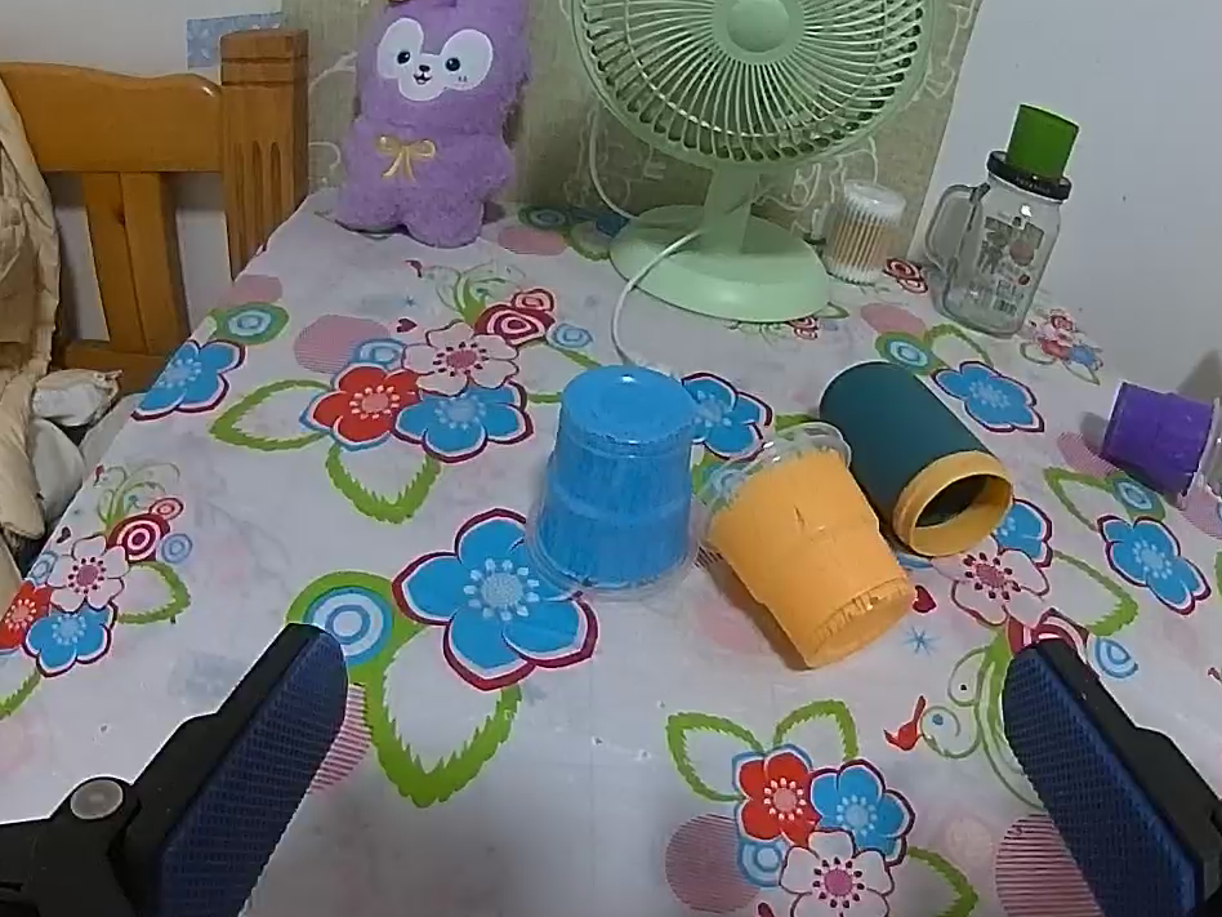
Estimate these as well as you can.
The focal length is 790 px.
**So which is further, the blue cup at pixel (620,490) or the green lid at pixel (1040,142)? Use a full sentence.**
Of the blue cup at pixel (620,490) and the green lid at pixel (1040,142), the more remote from the camera is the green lid.

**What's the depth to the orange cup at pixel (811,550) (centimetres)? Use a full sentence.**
The orange cup at pixel (811,550) is at a depth of 30 centimetres.

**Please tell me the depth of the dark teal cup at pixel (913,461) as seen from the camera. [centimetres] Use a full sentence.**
The camera sees the dark teal cup at pixel (913,461) at a depth of 37 centimetres.

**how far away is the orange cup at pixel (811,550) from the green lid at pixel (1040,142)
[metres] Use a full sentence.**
Measured point to point, the green lid at pixel (1040,142) and the orange cup at pixel (811,550) are 0.43 metres apart.

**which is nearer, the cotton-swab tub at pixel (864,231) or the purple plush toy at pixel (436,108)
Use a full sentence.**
Of the cotton-swab tub at pixel (864,231) and the purple plush toy at pixel (436,108), the lower depth value goes to the purple plush toy.

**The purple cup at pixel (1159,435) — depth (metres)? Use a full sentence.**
From where the picture was taken, the purple cup at pixel (1159,435) is about 0.45 metres away.

